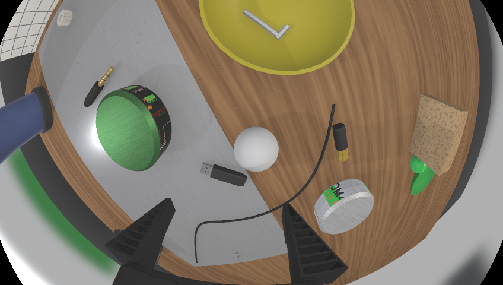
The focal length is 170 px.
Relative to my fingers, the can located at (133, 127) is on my left.
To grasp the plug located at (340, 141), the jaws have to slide right.
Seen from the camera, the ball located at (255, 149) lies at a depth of 5 inches.
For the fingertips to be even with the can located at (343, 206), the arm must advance 1 inch.
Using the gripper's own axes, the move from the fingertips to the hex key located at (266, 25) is 1 inch to the right, 6 inches up and 2 inches forward.
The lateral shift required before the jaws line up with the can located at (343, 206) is 5 inches to the right.
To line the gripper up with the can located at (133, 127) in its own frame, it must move 3 inches up.
